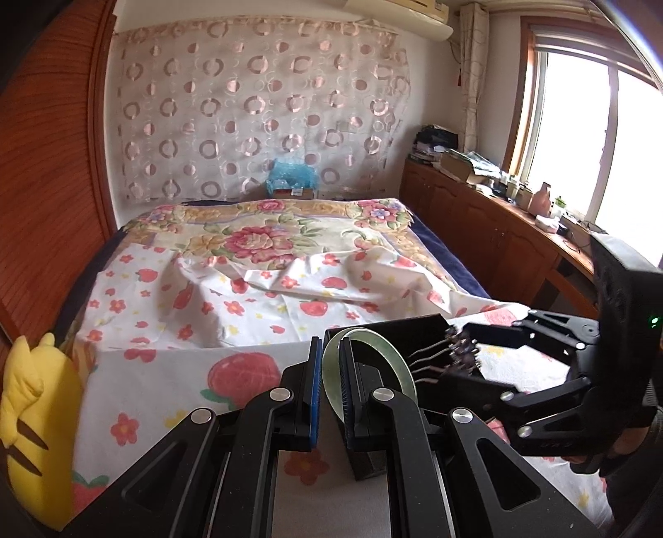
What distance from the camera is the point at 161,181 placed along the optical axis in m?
1.526

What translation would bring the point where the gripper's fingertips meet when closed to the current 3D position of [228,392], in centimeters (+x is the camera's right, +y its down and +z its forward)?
(-9.8, 7.2, 8.4)

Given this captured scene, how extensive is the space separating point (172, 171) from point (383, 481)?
6.839 ft

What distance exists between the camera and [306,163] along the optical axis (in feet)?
6.040

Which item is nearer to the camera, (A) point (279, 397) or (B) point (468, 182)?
(A) point (279, 397)

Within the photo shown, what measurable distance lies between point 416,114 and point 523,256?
1.477 meters

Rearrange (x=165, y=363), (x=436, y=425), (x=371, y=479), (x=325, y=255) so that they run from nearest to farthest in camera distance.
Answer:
(x=436, y=425)
(x=371, y=479)
(x=165, y=363)
(x=325, y=255)

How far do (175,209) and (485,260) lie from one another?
1.781m

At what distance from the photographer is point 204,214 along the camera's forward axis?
1.092 metres

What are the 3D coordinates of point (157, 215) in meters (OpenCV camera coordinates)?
(-0.833, -0.316, 0.986)

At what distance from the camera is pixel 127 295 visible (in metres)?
0.561

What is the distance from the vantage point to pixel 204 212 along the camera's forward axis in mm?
1103

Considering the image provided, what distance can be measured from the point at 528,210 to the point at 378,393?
5.803 feet

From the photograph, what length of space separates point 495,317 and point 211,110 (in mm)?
1955

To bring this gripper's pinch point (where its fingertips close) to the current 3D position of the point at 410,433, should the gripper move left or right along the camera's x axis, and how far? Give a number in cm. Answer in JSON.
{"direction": "right", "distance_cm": 2.3}

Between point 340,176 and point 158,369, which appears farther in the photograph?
point 340,176

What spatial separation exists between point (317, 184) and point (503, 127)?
157.9 centimetres

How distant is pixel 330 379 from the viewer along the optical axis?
4.76 inches

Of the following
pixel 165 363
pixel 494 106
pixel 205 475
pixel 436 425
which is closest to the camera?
pixel 205 475

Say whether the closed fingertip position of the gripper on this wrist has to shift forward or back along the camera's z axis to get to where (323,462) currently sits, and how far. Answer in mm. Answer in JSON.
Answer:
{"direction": "forward", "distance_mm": 44}

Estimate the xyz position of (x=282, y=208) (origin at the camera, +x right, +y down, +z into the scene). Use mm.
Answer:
(-242, -364, 1217)

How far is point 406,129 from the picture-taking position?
1821 mm

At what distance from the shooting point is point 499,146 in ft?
4.712

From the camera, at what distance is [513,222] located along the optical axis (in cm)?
113.5

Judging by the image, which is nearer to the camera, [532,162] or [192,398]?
[192,398]

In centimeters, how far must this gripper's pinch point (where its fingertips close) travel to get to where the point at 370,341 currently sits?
3.6

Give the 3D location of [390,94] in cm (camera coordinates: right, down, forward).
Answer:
(47.5, -148.9, 158.1)
